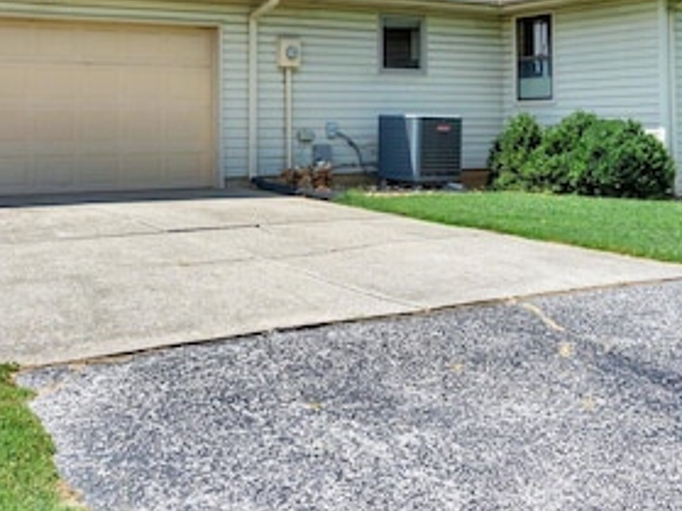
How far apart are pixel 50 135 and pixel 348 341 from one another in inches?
294

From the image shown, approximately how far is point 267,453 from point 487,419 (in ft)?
3.12

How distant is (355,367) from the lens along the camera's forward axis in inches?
168

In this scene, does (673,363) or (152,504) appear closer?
(152,504)

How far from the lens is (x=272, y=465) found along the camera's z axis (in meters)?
3.25

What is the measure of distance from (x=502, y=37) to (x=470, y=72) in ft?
2.77

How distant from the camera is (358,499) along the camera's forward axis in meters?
3.03

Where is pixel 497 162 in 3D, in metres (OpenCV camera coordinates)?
(2.28, -1.37, 13.38)

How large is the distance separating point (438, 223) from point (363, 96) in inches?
173

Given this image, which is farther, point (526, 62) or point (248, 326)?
point (526, 62)

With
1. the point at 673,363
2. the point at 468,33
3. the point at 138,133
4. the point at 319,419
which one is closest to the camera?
the point at 319,419

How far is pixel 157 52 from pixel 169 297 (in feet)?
22.2

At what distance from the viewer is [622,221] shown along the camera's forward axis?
8989 mm

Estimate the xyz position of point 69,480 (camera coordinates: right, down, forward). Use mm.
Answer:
(-933, 771, 3097)

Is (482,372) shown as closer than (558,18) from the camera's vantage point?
Yes

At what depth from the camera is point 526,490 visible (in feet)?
10.3

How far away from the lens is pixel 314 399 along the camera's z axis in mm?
3867

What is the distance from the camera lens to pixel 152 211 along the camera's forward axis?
9474 mm

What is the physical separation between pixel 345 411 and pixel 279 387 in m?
0.37

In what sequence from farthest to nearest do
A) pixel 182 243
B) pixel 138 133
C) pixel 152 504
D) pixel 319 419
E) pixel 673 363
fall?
1. pixel 138 133
2. pixel 182 243
3. pixel 673 363
4. pixel 319 419
5. pixel 152 504

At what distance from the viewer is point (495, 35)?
14.2 metres

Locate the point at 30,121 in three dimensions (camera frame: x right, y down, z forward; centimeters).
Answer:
(-377, -163, 1075)

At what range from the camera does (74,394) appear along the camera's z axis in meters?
3.84
